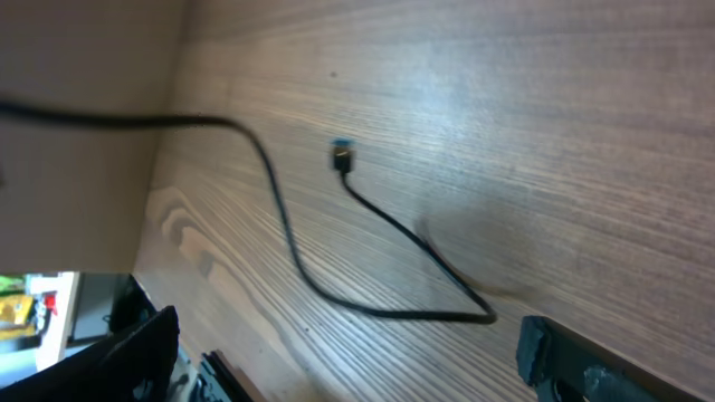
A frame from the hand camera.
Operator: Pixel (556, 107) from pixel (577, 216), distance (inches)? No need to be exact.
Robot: 3 inches
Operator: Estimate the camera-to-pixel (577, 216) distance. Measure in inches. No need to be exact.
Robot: 9 inches
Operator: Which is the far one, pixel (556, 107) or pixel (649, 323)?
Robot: pixel (556, 107)
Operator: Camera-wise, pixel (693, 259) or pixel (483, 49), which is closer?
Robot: pixel (693, 259)
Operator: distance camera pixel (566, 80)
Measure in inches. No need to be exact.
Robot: 10 inches
